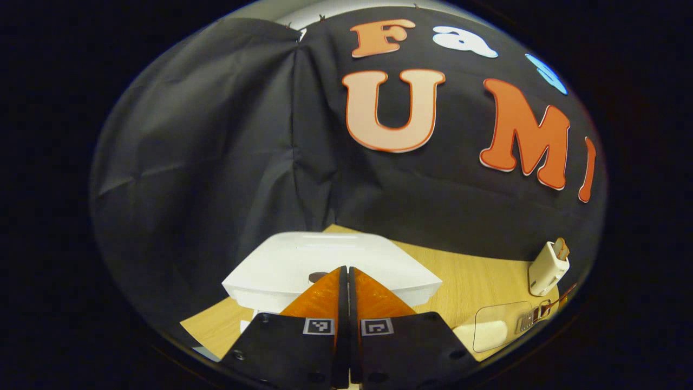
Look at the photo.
Input: Depth of pixel (420,231) from the viewer?
Output: 57.2cm
Input: What's the distance to pixel (397,194) from the camera position?
Output: 53.9cm
Input: Depth check: is pixel (257,214) in front of pixel (377,161) from the camera's point of view? Reply YES or NO.
Output: NO
Input: From this vantage point, how far off is pixel (279,145)?
Output: 67.7cm
Input: How far would I have to move to get from pixel (377,161) to pixel (290,87) in a straight line?
Output: 59.6cm
